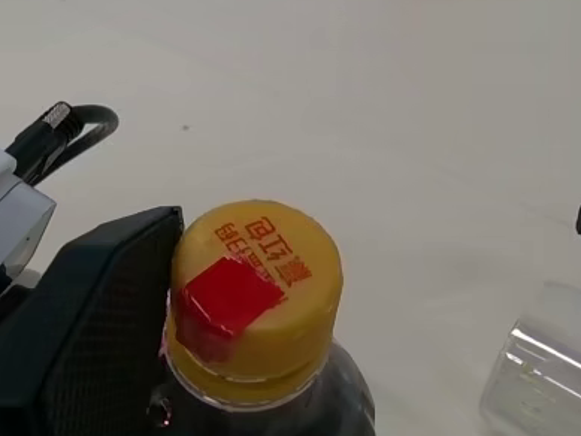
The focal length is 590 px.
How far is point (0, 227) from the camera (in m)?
0.116
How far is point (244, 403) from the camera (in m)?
0.100
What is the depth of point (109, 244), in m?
0.076
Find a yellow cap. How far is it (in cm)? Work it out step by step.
Position in the image: (257, 285)
Opposite edges: (244, 402), (265, 202)
Apparent size = sqrt((265 - 244)^2 + (402 - 202)^2) = 201 px
Real size: about 3.4 cm
Distance from the camera = focal length * real size / apparent size = 590 * 3.4 / 201 = 10.0 cm
